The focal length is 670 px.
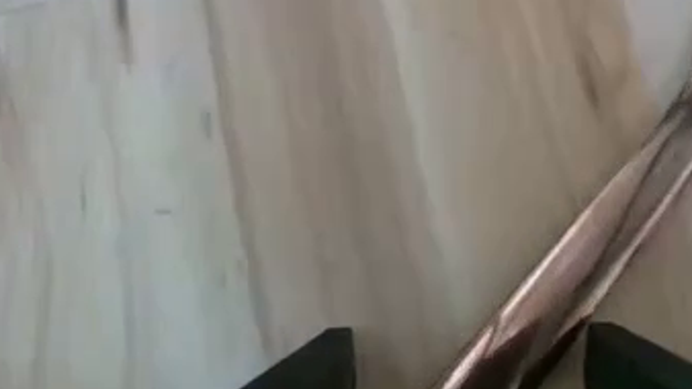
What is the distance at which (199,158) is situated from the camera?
12.4cm

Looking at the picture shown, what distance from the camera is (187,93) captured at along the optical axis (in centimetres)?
12.8

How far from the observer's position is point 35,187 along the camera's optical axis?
0.417 feet

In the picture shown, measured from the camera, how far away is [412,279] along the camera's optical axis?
0.370ft

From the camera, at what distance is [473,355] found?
0.11 meters

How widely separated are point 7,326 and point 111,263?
21 mm

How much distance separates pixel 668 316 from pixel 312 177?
6.6 cm

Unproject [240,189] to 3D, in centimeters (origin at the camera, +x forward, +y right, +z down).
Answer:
(12.1, -1.8, -0.1)

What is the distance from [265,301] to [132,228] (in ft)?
0.09

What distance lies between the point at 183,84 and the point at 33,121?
29mm

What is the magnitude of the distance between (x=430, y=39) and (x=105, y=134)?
0.205 ft

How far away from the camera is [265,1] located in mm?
131

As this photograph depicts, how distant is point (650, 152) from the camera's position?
0.11m

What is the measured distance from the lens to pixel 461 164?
0.12 m

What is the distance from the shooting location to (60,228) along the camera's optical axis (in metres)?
0.12

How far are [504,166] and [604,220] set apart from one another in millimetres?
20

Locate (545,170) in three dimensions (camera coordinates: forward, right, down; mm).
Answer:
(115, 35, -4)

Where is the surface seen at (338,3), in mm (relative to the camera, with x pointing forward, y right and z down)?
(129, -1, -36)
